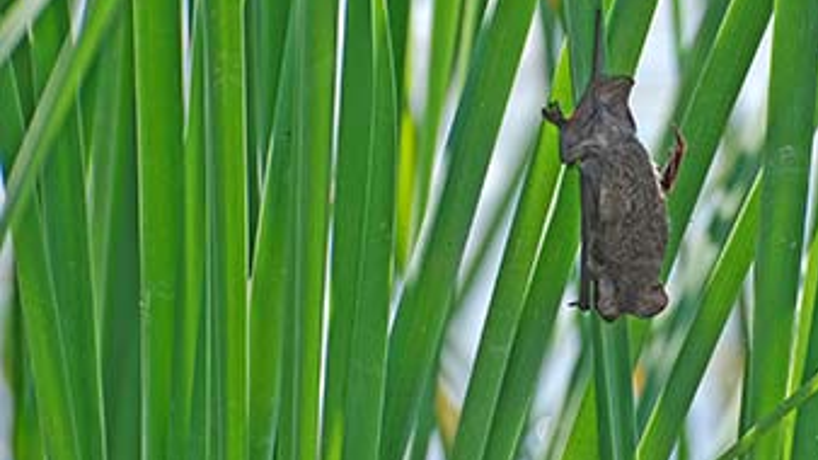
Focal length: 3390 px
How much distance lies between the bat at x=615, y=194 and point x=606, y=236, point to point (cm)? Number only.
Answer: 1.5
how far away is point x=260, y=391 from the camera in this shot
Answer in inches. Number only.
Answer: 42.4
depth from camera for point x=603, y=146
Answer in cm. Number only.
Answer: 99.9
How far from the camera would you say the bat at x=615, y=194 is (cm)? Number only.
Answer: 100.3
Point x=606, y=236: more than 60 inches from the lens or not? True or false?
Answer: false
